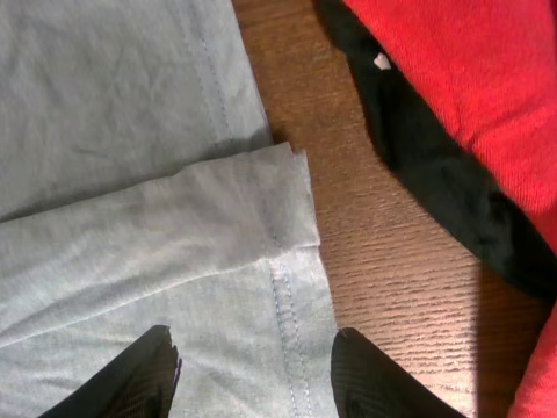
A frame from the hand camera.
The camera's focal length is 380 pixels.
Does the dark cloth seen at (449, 184) need moving right or left to be centred horizontally in the frame?
=> Left
Is the grey garment seen at (21, 297) beyond a 0.3 m straight-line reach from the fingertips of the gripper? Return a boolean.
=> False
Relative to the photo, should the grey garment seen at (21, 297) be pushed down or up so it arrives at the dark cloth seen at (449, 184)?
=> Up
After a forward step of 0.1 m, would the gripper's fingertips sit short of the dark cloth seen at (449, 184)? Return a boolean.
=> False
